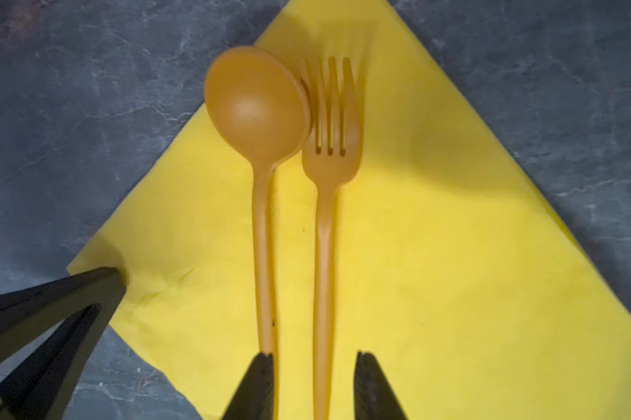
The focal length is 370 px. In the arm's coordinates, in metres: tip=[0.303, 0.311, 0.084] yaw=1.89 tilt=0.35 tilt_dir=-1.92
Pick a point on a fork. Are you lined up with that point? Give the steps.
Fork: at (334, 142)
Spot straight below the gripper: (350, 254)
Gap right in the image ≈ -0.006 m
Gap up in the image ≈ 0.044 m
Image right, in the arm's axes = (cos(yaw), sin(yaw)) = (cos(1.89), sin(1.89)) = (-0.314, 0.949)
Image up, in the arm's axes = (-sin(yaw), cos(yaw)) = (-0.949, -0.314)
Move = gap right * image right + gap up * image up = -0.006 * (-0.314, 0.949) + 0.044 * (-0.949, -0.314) = (-0.040, -0.020) m
Target = tip + move = (0.303, 0.311) + (-0.040, -0.020) = (0.263, 0.291) m
Length of the move = sqrt((-0.040)^2 + (-0.020)^2) = 0.045 m
Lined up (within 0.02 m)? 0.045 >= 0.02, so no
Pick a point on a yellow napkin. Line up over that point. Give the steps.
Yellow napkin: at (532, 377)
Spot straight below the gripper: (350, 254)
Gap right in the image ≈ 0.071 m
Gap up in the image ≈ -0.039 m
Image right, in the arm's axes = (cos(yaw), sin(yaw)) = (cos(1.89), sin(1.89)) = (-0.314, 0.949)
Image up, in the arm's axes = (-sin(yaw), cos(yaw)) = (-0.949, -0.314)
Move = gap right * image right + gap up * image up = 0.071 * (-0.314, 0.949) + (-0.039) * (-0.949, -0.314) = (0.015, 0.080) m
Target = tip + move = (0.303, 0.311) + (0.015, 0.080) = (0.318, 0.391) m
Length of the move = sqrt(0.015^2 + 0.080^2) = 0.081 m
Lined up to begin with (within 0.02 m)? 0.081 >= 0.02, so no
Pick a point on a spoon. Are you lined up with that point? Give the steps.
Spoon: at (257, 103)
Spot straight below the gripper: (350, 254)
Gap right in the image ≈ -0.032 m
Gap up in the image ≈ 0.058 m
Image right, in the arm's axes = (cos(yaw), sin(yaw)) = (cos(1.89), sin(1.89)) = (-0.314, 0.949)
Image up, in the arm's axes = (-sin(yaw), cos(yaw)) = (-0.949, -0.314)
Move = gap right * image right + gap up * image up = -0.032 * (-0.314, 0.949) + 0.058 * (-0.949, -0.314) = (-0.045, -0.049) m
Target = tip + move = (0.303, 0.311) + (-0.045, -0.049) = (0.258, 0.262) m
Length of the move = sqrt((-0.045)^2 + (-0.049)^2) = 0.067 m
Lined up (within 0.02 m)? 0.067 >= 0.02, so no
